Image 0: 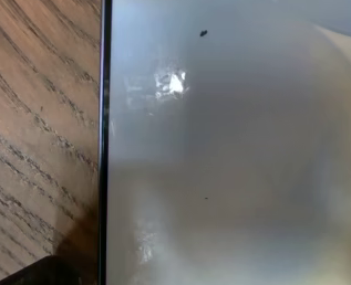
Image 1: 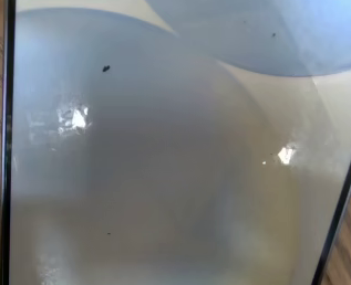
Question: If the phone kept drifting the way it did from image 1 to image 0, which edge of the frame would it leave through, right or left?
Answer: right

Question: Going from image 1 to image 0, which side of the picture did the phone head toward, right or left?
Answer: right

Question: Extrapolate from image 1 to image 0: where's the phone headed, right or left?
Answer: right

